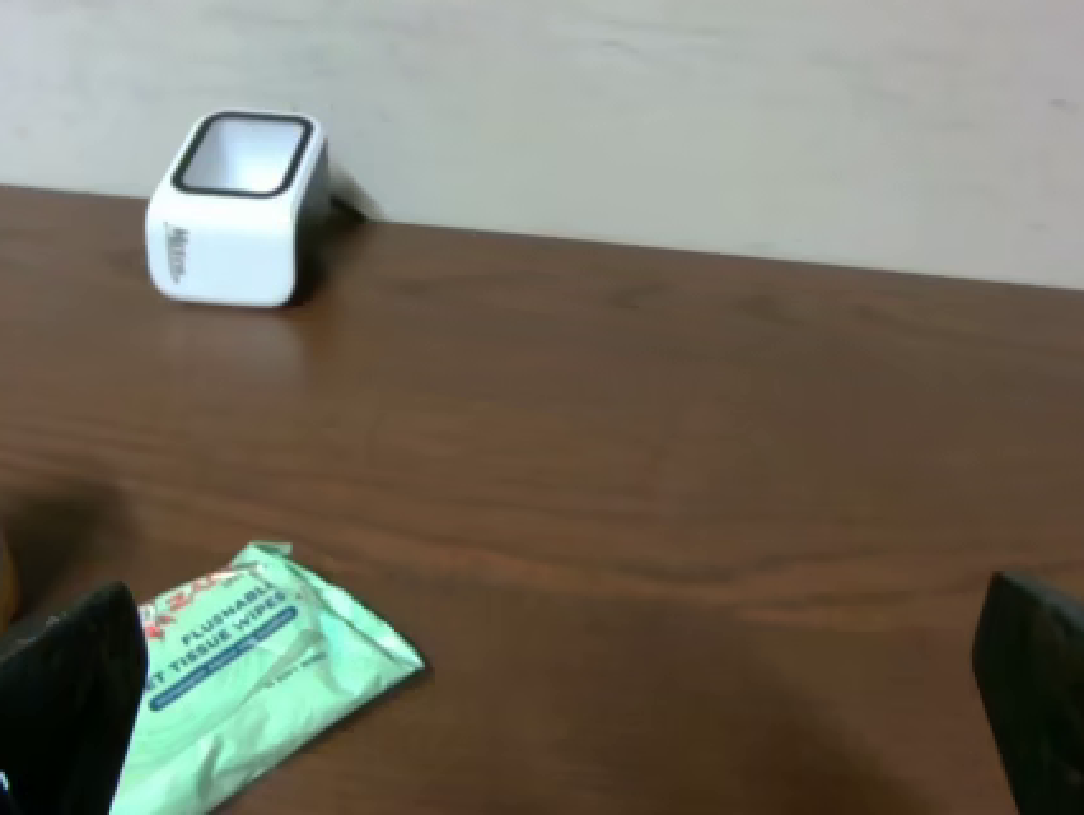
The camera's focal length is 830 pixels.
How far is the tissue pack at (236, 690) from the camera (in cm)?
26.0
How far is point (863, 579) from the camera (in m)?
0.33
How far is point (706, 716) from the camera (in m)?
0.27
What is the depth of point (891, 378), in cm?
47.2
